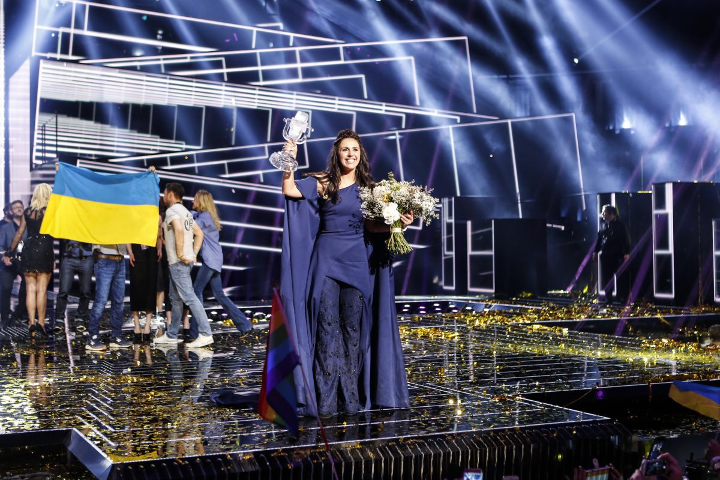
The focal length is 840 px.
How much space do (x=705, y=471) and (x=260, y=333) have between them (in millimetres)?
6479

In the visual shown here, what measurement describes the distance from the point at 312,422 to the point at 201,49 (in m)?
10.1

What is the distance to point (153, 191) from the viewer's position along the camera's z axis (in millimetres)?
9375

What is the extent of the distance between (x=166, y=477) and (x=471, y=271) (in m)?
12.4

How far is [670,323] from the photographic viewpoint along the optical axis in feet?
35.0

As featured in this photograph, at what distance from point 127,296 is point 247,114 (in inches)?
140

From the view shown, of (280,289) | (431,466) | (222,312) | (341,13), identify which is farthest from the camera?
(341,13)

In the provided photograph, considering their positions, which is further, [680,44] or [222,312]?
[680,44]

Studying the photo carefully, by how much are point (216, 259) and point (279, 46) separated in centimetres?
606

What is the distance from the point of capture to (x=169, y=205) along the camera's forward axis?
28.1 ft

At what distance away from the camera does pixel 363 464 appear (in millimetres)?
4027

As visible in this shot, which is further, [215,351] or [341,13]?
[341,13]

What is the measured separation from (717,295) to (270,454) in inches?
395

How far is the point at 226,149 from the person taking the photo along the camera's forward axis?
44.9 ft

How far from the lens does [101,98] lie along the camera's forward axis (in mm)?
12875

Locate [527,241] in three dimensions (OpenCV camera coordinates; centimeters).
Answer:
(305, 3, 1527)

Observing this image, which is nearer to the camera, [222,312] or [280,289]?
[280,289]

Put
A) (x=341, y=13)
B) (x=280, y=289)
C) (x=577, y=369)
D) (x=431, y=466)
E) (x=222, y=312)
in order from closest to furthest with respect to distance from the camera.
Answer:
(x=431, y=466) < (x=280, y=289) < (x=577, y=369) < (x=222, y=312) < (x=341, y=13)

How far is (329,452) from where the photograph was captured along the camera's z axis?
3914mm

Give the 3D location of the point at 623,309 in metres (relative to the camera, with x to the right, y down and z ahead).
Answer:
(3.84, 1.01, 12.23)

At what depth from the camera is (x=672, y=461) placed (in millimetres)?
3771

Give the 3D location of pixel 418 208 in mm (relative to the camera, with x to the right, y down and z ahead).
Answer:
(350, -189, 5027)

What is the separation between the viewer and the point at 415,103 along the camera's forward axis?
50.4 feet
